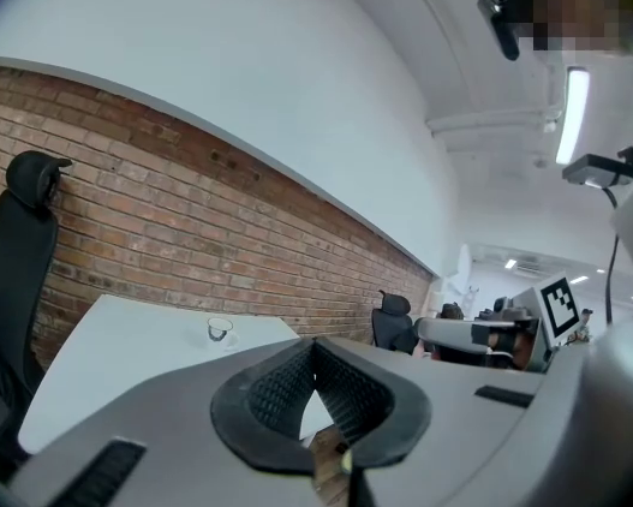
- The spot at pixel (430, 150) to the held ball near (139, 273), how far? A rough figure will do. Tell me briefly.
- The camera can't see the held ball from here.
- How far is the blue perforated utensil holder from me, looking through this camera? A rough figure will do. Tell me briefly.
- I can't see the blue perforated utensil holder here.
